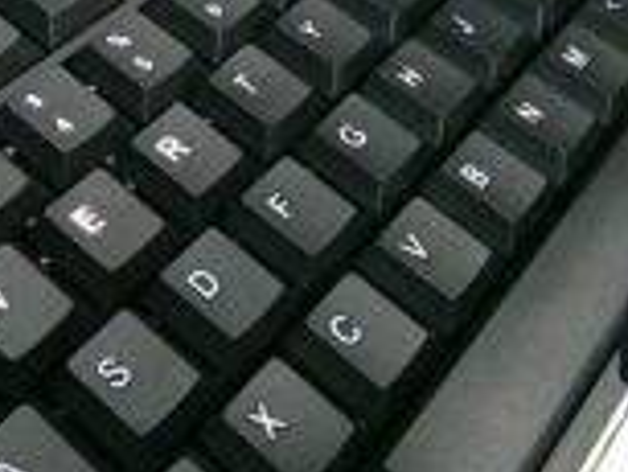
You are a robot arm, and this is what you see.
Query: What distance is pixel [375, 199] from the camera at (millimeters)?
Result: 148
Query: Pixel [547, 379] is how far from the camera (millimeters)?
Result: 139
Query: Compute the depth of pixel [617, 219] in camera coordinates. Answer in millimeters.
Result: 159
